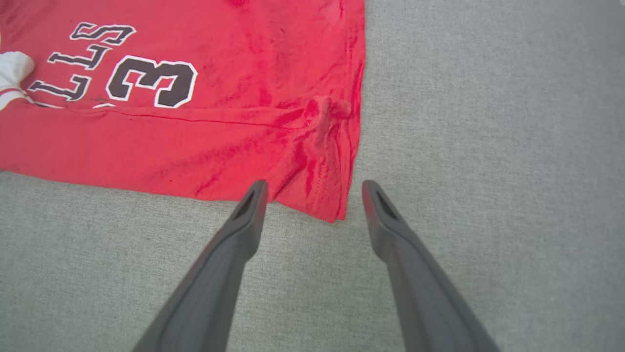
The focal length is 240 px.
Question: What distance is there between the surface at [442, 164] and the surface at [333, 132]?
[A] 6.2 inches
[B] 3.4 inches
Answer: [B] 3.4 inches

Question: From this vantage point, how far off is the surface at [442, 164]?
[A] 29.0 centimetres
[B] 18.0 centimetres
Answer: [B] 18.0 centimetres

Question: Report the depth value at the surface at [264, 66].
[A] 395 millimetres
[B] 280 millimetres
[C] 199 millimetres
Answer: [C] 199 millimetres

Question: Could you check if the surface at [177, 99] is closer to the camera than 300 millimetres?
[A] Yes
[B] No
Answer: [A] Yes

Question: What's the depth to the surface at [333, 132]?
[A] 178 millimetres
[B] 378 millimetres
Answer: [A] 178 millimetres

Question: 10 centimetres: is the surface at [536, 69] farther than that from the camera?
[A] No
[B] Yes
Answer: [B] Yes

